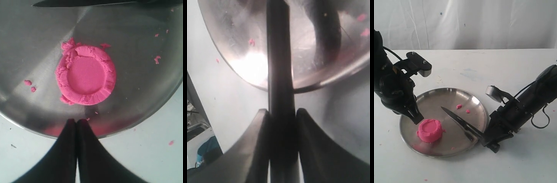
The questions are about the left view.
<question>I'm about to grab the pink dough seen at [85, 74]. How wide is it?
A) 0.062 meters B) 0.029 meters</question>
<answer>A</answer>
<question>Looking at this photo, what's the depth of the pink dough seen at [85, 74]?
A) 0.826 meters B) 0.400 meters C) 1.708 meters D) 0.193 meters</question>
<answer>D</answer>
